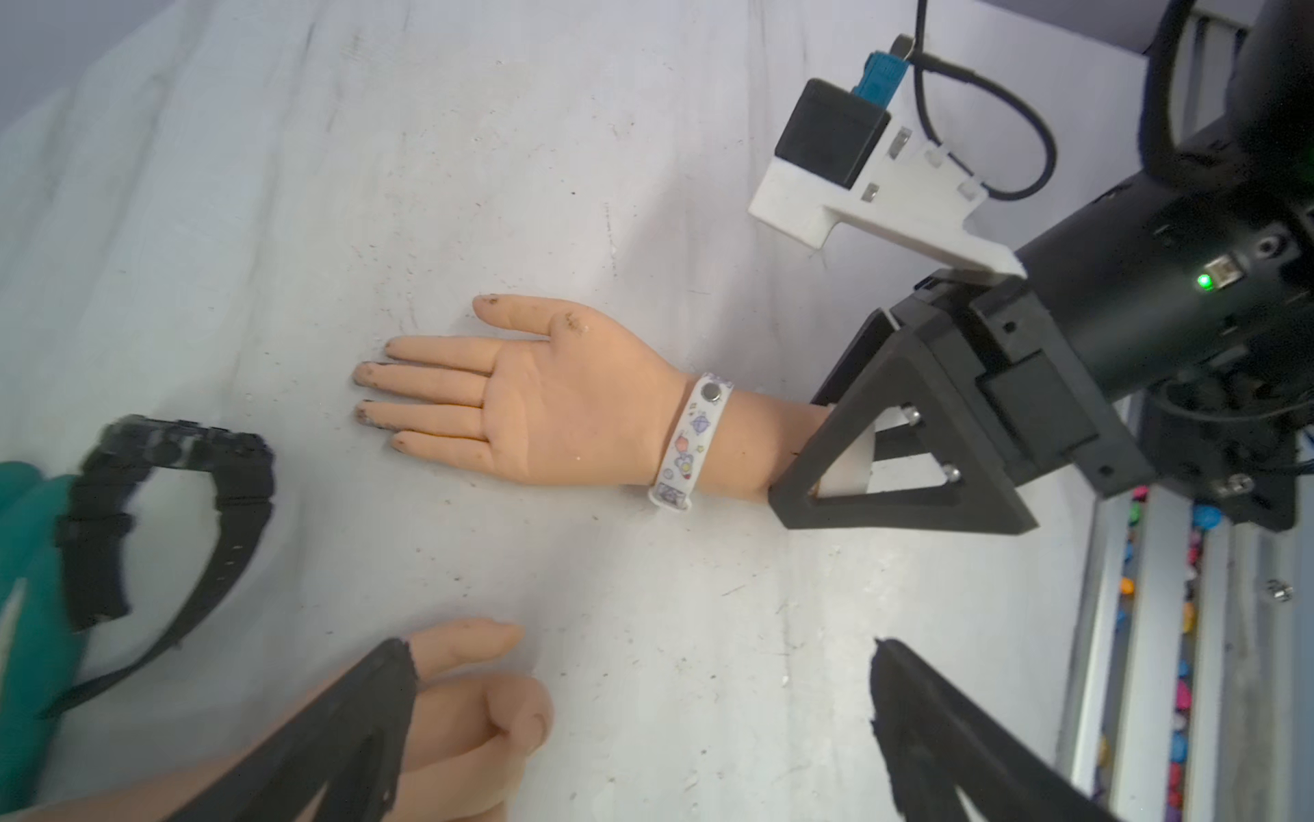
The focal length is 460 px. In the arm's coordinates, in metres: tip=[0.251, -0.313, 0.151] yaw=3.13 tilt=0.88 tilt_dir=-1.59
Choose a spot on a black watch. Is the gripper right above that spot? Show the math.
Black watch: at (168, 444)
Spot straight below the gripper: (645, 641)
Gap right in the image ≈ -0.201 m
Gap up in the image ≈ 0.073 m
Image right, in the arm's axes = (cos(yaw), sin(yaw)) = (cos(3.13), sin(3.13)) = (-1.000, 0.012)
Image up, in the arm's axes = (-sin(yaw), cos(yaw)) = (-0.012, -1.000)
Move = gap right × image right + gap up × image up = -0.201 × (-1.000, 0.012) + 0.073 × (-0.012, -1.000) = (0.200, -0.075) m
New position = tip + move = (0.251, -0.313) + (0.200, -0.075) = (0.451, -0.388) m
Distance to move = √(0.200² + (-0.075)²) = 0.214 m
Lined up (within 0.02 m)? 0.214 ≥ 0.02, so no
